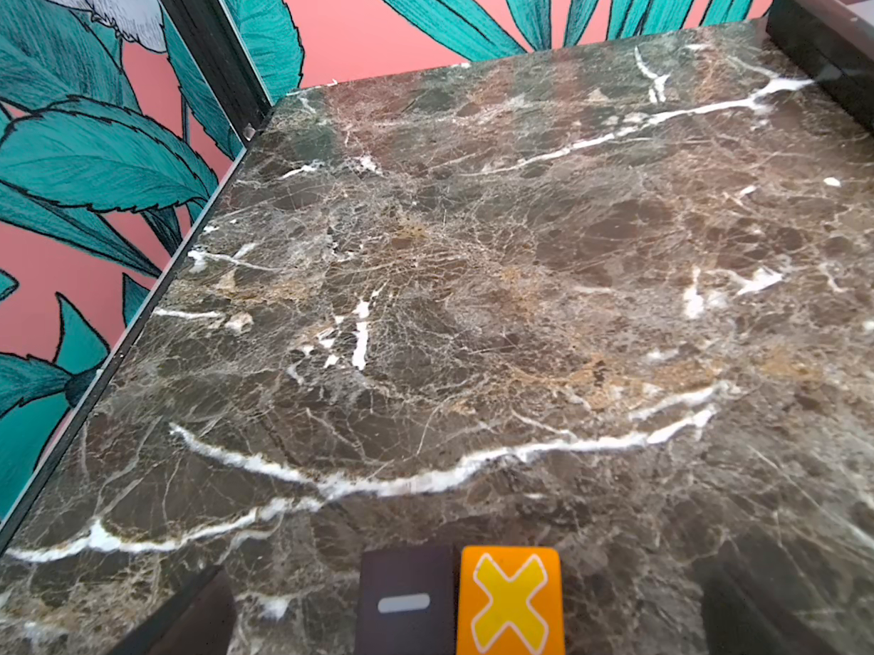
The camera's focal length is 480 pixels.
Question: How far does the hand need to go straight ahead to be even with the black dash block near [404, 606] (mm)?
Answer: 27

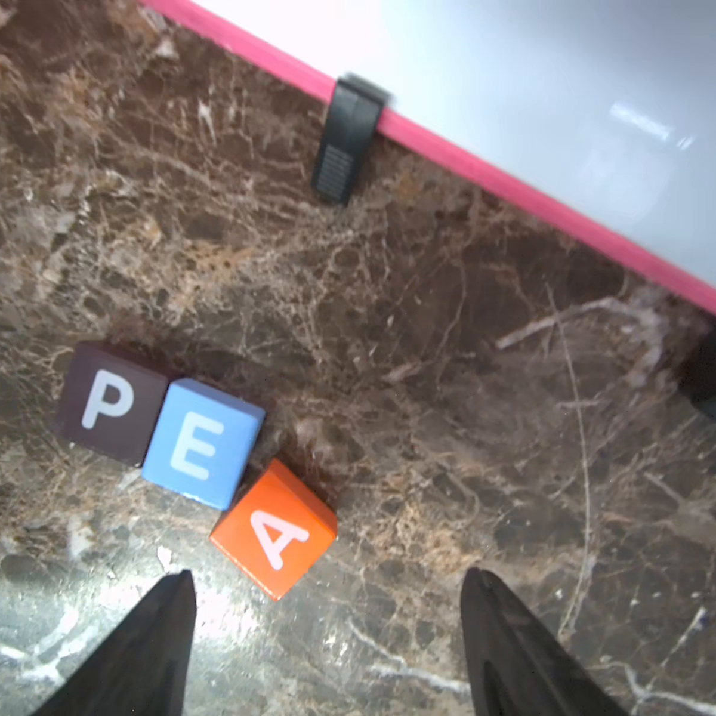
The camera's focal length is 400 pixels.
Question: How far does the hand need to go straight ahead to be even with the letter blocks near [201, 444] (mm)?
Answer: 39

